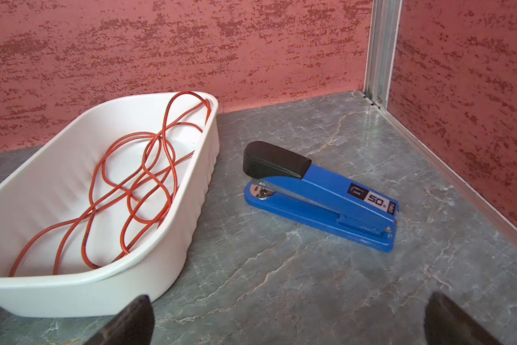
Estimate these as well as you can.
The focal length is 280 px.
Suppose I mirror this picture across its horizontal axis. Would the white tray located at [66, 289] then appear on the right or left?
left
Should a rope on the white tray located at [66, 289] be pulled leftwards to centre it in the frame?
no
